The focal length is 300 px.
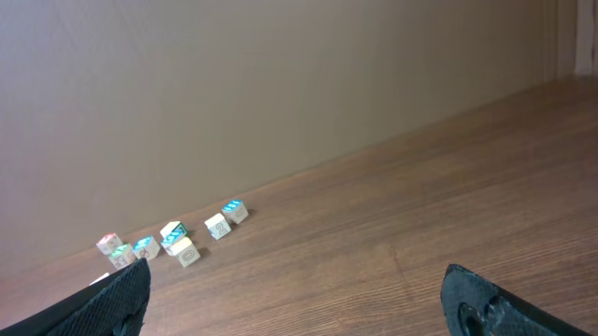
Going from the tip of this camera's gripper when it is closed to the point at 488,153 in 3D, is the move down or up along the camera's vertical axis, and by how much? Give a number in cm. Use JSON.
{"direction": "up", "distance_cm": 5.6}

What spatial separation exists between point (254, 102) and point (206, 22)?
158 mm

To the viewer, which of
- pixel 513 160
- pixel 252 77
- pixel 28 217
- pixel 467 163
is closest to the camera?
pixel 513 160

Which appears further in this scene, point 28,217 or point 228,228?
point 28,217

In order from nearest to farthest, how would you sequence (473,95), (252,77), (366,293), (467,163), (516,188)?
(366,293) < (516,188) < (467,163) < (252,77) < (473,95)

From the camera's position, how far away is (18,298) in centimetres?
59.7

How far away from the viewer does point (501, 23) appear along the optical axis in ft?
1.824

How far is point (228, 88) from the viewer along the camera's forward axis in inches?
22.44

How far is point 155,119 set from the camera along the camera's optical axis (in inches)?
23.00

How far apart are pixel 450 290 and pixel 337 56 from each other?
53.0 centimetres

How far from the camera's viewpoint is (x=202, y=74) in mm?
556

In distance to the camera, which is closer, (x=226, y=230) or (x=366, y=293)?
(x=366, y=293)

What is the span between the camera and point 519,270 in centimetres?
27.6

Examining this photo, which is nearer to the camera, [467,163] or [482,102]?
[467,163]

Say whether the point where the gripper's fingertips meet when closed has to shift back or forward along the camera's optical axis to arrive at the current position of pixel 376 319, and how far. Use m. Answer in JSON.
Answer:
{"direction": "forward", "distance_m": 0.190}

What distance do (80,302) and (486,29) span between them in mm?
697

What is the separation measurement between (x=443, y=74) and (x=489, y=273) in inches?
16.80

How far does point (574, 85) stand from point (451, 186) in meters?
0.368

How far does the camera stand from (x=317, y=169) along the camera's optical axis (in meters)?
0.622

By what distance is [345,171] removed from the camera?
574 mm

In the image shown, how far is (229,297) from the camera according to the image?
0.383m

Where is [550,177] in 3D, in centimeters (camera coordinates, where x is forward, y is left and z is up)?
(36.6, -31.1, -1.3)

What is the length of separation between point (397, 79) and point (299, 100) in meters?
0.194

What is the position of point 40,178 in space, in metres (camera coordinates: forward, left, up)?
(0.616, 0.525, -0.024)

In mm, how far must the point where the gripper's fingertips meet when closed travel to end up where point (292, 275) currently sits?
299

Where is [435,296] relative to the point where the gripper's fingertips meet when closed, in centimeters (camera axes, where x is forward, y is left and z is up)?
(18.9, -13.2, -8.7)

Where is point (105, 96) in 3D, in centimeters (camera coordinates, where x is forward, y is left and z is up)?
(56.0, 35.6, 13.2)
